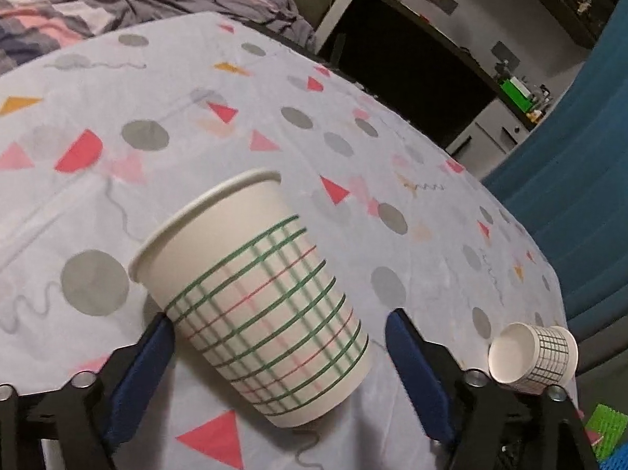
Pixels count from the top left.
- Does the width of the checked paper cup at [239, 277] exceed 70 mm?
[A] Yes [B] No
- B
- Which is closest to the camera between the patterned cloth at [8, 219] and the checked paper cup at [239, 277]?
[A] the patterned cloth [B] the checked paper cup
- B
